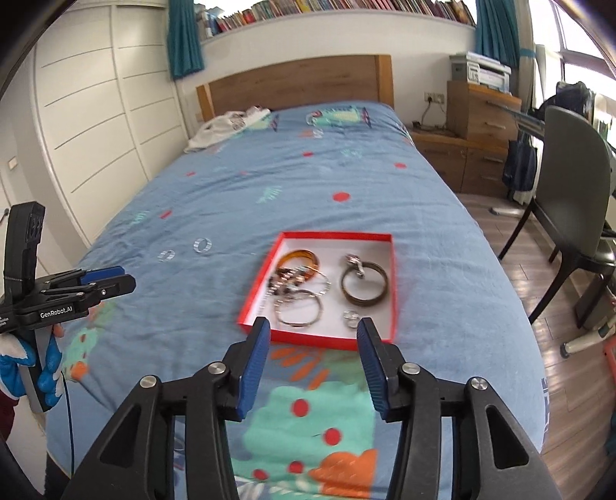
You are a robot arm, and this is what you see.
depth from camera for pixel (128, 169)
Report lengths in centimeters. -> 117.9
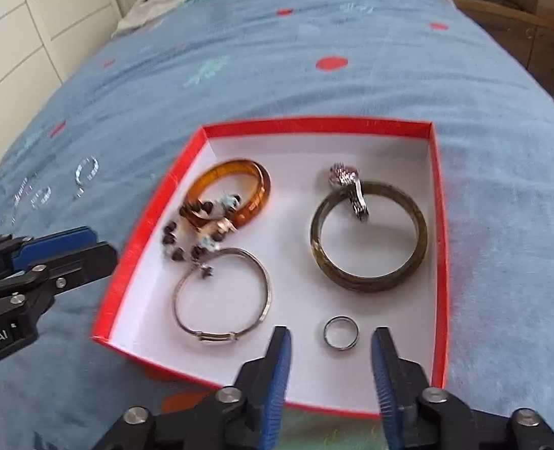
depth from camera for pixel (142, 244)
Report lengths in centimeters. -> 22.0
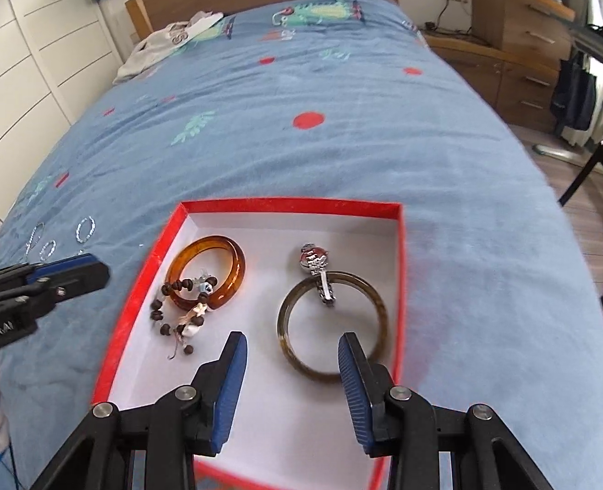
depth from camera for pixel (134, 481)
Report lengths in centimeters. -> 13.3
